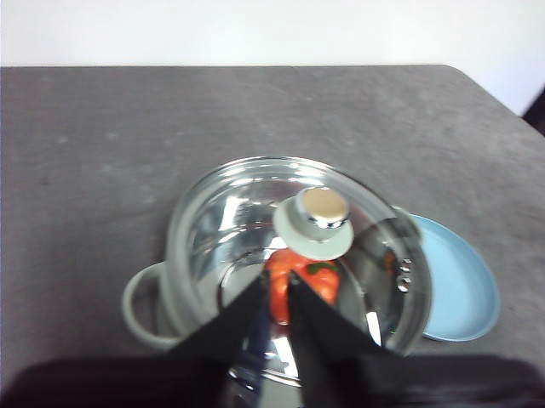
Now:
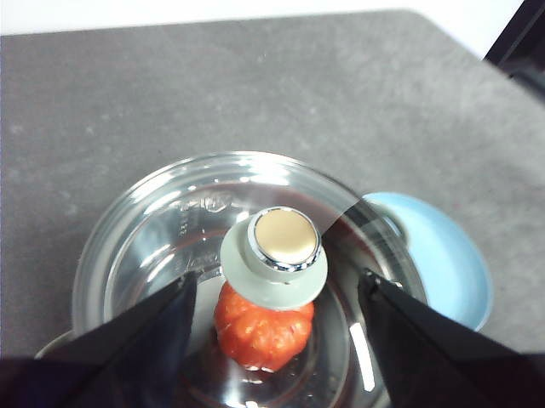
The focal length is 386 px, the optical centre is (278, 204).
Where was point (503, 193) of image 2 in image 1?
[522, 229]
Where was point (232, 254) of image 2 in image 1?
[283, 220]
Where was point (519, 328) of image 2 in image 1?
[527, 345]
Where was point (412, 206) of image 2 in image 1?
[433, 229]
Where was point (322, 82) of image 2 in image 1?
[361, 120]
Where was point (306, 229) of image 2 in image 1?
[338, 206]
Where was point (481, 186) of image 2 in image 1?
[501, 221]
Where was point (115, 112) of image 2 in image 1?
[188, 130]
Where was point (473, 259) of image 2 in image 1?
[486, 279]
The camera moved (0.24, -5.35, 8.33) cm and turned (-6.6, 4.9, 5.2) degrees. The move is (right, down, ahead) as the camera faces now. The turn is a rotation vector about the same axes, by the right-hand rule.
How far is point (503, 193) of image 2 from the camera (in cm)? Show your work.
Match in image 1: (522, 229)
Lens distortion: small
With the camera's turn undone = (522, 229) rotated by (6.6, -4.9, -5.2) degrees = (478, 165)
Shift in y = 165 - 193 = -28 px
Pixels from centre = 165 - 204 = -39 px
Depth = (focal length × move down - pixels from centre × move ahead) / shift = (386 × (-5.35) - (-39) × 8.33) / (-28) = (-2065.1 - (-324.87)) / (-28) = -1740.23 / (-28) = 62.2 cm
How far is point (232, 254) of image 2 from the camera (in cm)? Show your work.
Match in image 1: (283, 220)
Lens distortion: small
With the camera's turn undone = (283, 220) rotated by (6.6, -4.9, -5.2) degrees = (249, 176)
Shift in y = 176 - 254 = -78 px
Pixels from centre = 176 - 204 = -28 px
Depth = (focal length × move down - pixels from centre × move ahead) / shift = (386 × (-5.35) - (-28) × 8.33) / (-78) = (-2065.1 - (-233.24)) / (-78) = -1831.86 / (-78) = 23.5 cm
